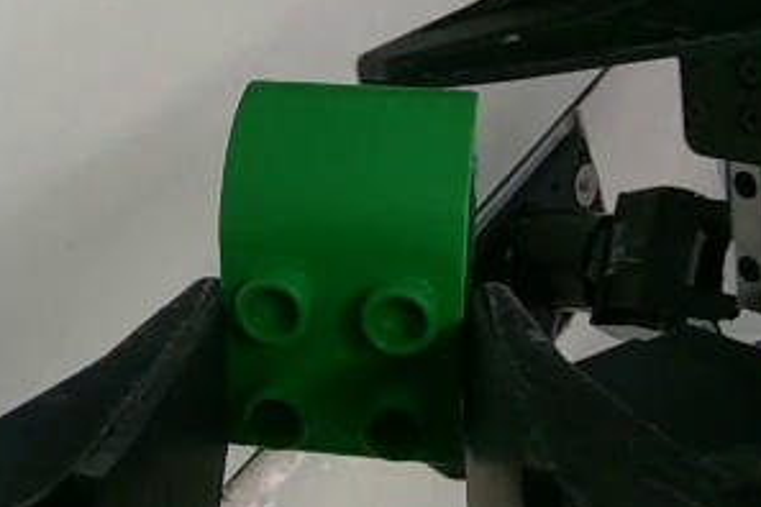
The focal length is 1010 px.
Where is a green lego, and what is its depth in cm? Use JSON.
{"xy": [344, 180], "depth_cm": 12.4}
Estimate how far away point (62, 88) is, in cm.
39.2
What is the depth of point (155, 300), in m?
0.432
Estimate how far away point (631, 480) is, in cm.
7.8
